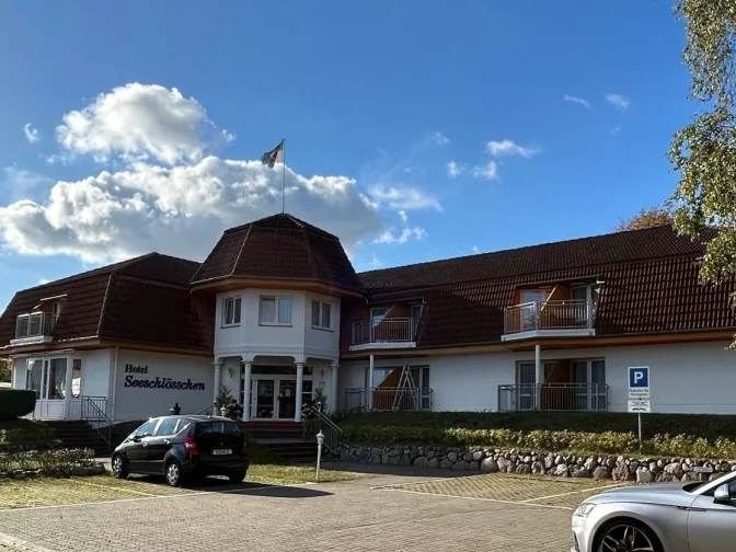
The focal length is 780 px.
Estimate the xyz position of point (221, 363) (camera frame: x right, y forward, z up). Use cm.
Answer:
(-555, 2996, -332)

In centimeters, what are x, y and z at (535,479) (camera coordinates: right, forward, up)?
(397, 1830, -483)

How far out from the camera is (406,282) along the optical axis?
31695 millimetres

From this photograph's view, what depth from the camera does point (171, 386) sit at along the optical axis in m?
29.8

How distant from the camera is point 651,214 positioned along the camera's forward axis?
45.6m

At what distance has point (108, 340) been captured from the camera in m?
27.4

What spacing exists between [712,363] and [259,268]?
15.6m

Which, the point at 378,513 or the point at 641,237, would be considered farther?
the point at 641,237

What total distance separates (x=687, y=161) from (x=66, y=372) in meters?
25.1

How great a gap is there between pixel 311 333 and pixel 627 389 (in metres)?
11.5

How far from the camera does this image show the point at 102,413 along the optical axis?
92.1 feet

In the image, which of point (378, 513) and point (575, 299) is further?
point (575, 299)

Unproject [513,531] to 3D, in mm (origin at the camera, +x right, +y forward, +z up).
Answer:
(2053, 10901, -3619)

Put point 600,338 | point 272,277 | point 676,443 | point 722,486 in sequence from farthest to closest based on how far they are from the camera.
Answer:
point 272,277
point 600,338
point 676,443
point 722,486

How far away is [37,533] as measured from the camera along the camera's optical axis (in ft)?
34.6

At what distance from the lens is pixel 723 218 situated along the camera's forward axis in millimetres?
12265

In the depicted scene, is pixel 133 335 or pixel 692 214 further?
pixel 133 335

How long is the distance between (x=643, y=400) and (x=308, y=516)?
814 centimetres

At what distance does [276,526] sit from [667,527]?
6037 millimetres

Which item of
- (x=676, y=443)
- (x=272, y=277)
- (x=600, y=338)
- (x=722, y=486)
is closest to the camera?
(x=722, y=486)

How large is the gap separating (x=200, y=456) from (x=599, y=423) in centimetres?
1042

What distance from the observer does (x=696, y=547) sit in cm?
687

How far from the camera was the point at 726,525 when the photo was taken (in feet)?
22.2
